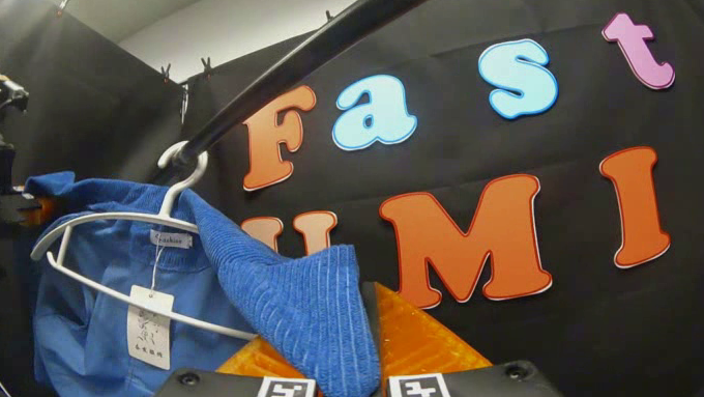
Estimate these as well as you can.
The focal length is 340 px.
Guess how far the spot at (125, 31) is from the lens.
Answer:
Roughly 71.3 in.
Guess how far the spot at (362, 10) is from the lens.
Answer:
Roughly 5.1 in.
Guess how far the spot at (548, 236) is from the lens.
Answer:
Roughly 26.1 in.
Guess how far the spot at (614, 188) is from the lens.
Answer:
Roughly 23.6 in.
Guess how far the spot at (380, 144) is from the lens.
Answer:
Roughly 34.9 in.
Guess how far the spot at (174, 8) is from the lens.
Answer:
Roughly 66.6 in.
